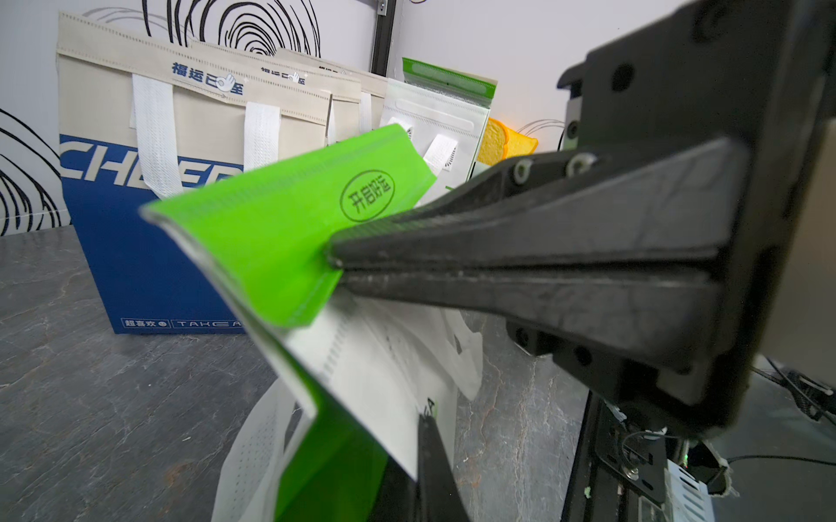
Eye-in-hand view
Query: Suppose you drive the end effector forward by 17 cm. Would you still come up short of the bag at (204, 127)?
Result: yes
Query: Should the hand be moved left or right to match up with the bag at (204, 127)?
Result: left
